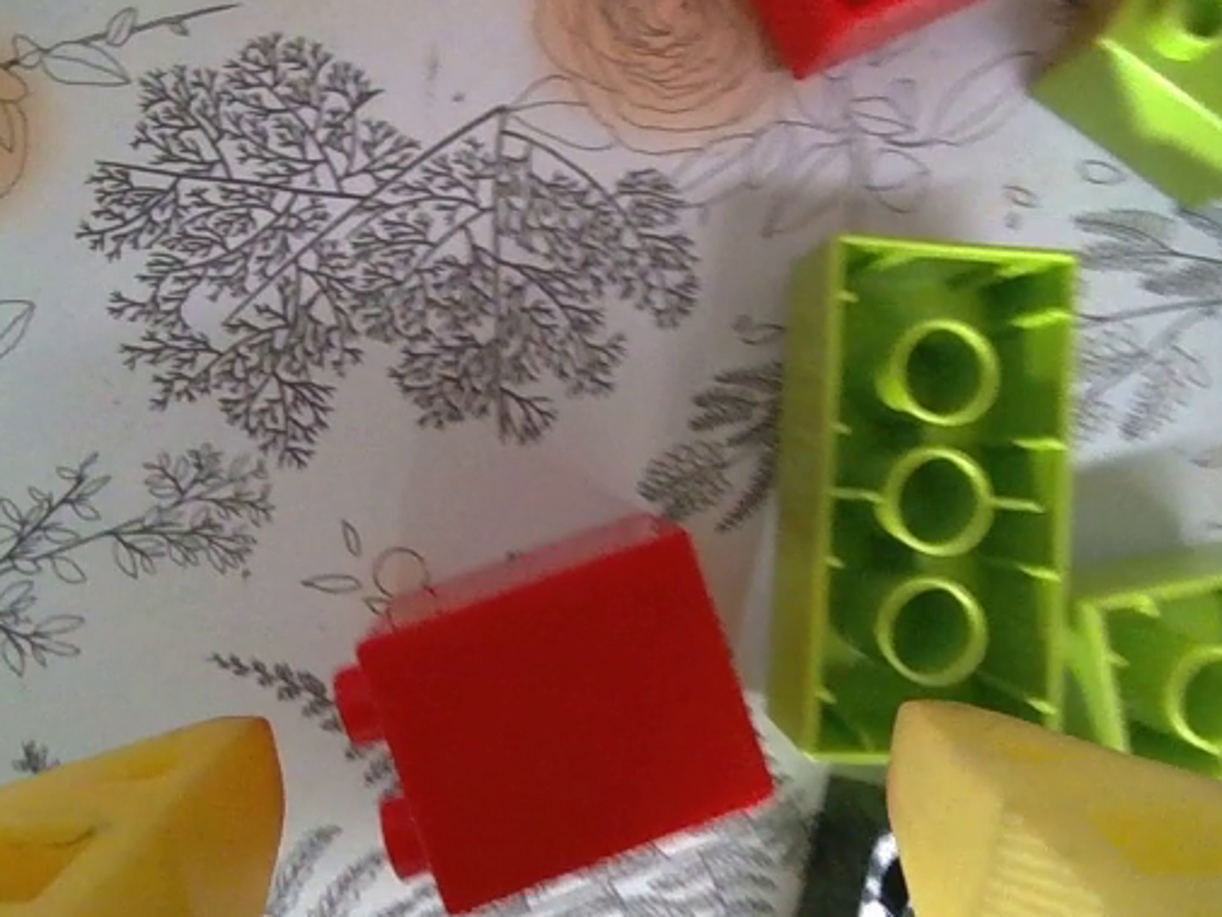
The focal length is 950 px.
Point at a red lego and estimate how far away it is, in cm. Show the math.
Position in the image: (555, 710)
Endpoints: (396, 769), (730, 646)
Size in the image = √((730 − 396)² + (769 − 646)²) = 356 px
Actual size ≈ 3.8 cm
Distance = focal length × actual size / size in the image = 950 × 3.8 / 356 = 10.1 cm
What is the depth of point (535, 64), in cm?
13.6
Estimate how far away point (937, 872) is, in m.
0.08
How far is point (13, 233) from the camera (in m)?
0.13
